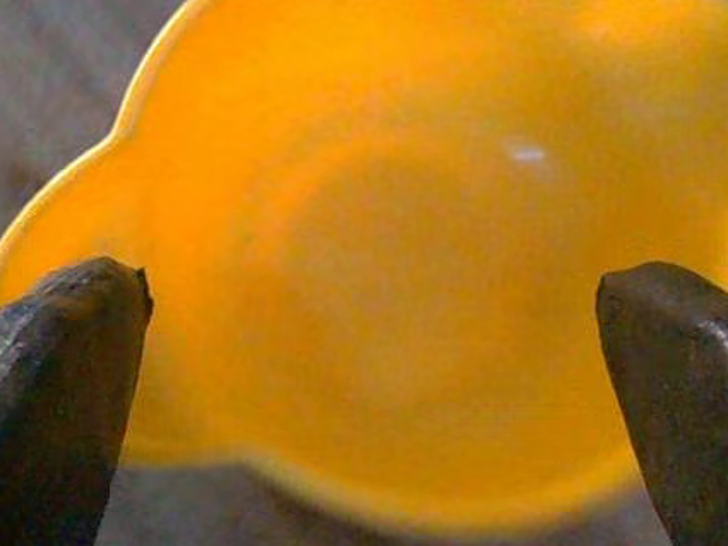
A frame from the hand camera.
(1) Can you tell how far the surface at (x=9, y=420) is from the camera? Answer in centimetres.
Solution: Roughly 6.3 cm from the viewpoint.
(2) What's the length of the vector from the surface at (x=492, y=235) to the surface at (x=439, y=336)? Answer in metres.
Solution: Best guess: 0.030 m.
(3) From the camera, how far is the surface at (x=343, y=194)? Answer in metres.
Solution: Depth: 0.167 m.
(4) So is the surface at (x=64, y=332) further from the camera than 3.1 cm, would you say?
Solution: Yes.
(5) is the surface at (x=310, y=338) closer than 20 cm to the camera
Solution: Yes.
